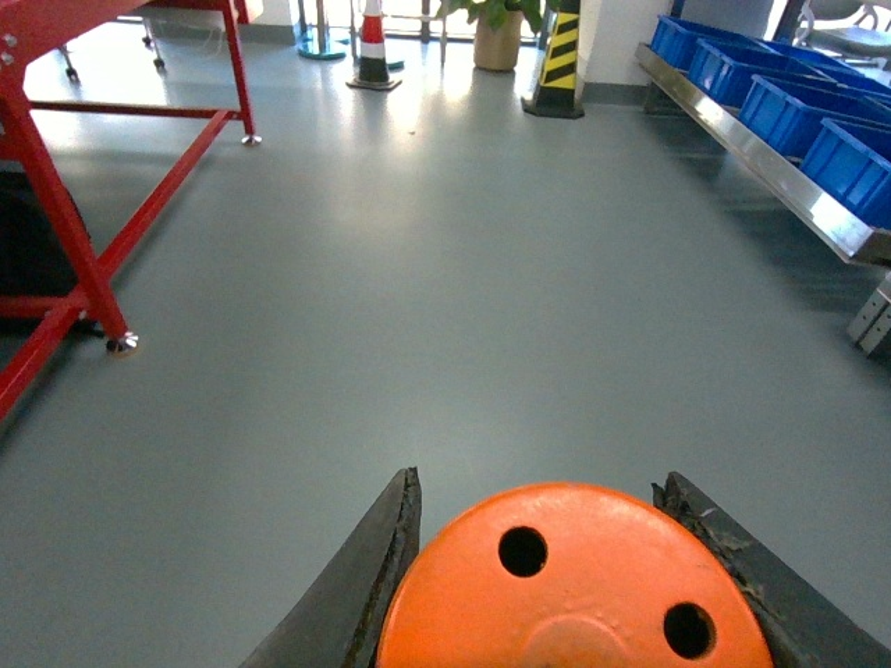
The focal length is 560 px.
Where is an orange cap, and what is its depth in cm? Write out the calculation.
Pixel: (558, 574)
Opposite edges: (407, 575), (728, 575)
Apparent size = 728 - 407 = 321 px
Real size ≈ 4.0 cm
Distance from the camera = focal length × real size / apparent size = 560 × 4.0 / 321 = 7.0 cm
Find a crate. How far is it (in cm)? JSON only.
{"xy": [721, 68], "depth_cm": 229.1}
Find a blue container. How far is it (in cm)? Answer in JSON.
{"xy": [849, 156], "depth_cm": 164.9}
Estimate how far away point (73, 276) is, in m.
1.465
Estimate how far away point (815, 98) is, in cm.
217.6
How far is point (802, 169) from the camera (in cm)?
183.1
